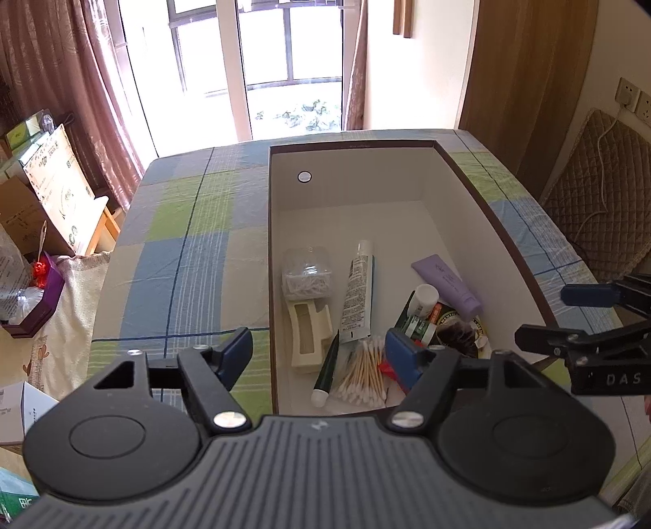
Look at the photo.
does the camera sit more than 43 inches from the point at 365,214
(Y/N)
N
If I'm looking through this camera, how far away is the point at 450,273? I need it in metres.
0.367 metres
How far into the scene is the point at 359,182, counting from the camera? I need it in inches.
17.5 inches
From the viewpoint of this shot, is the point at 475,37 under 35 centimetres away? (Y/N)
N
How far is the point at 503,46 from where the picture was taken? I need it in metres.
0.501 metres
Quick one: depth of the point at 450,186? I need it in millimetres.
378 millimetres
